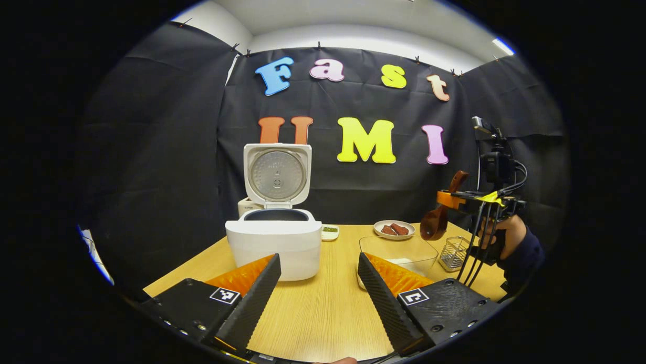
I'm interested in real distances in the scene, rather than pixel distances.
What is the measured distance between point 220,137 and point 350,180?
79.1 centimetres

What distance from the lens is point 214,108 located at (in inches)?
28.59

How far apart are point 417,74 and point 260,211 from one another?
1.354 metres

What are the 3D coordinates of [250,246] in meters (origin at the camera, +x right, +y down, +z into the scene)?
(-0.144, 0.146, 0.289)

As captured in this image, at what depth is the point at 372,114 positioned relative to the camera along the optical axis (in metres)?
0.873

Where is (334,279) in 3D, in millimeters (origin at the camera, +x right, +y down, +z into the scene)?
(29, 283, 364)

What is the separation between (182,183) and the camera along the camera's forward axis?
1.950 feet

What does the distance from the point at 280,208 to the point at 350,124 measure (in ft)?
2.080

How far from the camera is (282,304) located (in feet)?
0.828

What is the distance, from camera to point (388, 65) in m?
0.831

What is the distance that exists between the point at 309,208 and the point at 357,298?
63.8 cm

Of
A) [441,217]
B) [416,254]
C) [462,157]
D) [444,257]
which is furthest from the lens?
[462,157]

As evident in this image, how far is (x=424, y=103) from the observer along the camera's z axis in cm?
81.8

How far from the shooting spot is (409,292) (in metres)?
0.065

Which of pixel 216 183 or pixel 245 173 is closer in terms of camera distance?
pixel 245 173

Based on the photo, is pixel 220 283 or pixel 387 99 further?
pixel 387 99

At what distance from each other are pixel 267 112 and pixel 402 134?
0.788 m

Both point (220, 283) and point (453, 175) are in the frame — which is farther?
point (453, 175)

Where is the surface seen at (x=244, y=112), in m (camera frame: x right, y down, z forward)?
(-0.457, -0.455, 0.820)

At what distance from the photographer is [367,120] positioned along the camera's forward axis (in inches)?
34.39

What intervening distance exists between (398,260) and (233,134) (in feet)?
3.353

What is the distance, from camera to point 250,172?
20.03 inches

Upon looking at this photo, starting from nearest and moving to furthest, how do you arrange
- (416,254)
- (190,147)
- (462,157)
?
(416,254)
(190,147)
(462,157)
